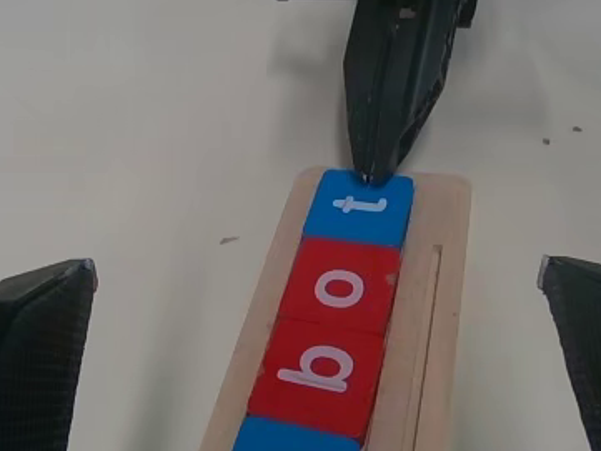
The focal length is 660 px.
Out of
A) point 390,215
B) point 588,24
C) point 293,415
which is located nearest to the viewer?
point 293,415

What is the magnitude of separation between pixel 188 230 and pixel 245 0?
0.157m

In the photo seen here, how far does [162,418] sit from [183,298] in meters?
0.041

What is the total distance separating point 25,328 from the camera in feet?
0.249

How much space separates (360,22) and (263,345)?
11.4 centimetres

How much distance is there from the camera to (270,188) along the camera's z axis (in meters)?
0.235

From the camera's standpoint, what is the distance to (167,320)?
0.202 m

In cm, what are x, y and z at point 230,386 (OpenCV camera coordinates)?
(-1.9, 4.5, 18.0)

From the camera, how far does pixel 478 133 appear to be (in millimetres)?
240

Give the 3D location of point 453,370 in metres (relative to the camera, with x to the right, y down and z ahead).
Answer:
(0.040, 0.038, 0.175)

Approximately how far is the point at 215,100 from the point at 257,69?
0.026m

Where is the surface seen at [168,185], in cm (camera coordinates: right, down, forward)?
(-4.9, -1.5, 24.4)

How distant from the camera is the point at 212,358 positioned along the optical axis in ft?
0.625

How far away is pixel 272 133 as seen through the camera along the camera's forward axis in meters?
0.256

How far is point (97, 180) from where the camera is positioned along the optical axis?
252 mm

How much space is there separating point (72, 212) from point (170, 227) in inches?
1.64

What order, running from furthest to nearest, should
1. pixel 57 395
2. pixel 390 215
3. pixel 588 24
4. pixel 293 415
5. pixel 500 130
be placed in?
pixel 588 24 > pixel 500 130 > pixel 390 215 > pixel 293 415 > pixel 57 395

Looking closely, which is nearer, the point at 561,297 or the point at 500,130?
the point at 561,297

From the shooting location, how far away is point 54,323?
0.085m

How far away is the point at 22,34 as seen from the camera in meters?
0.343

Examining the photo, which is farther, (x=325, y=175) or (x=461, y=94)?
(x=461, y=94)

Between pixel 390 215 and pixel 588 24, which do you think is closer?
pixel 390 215
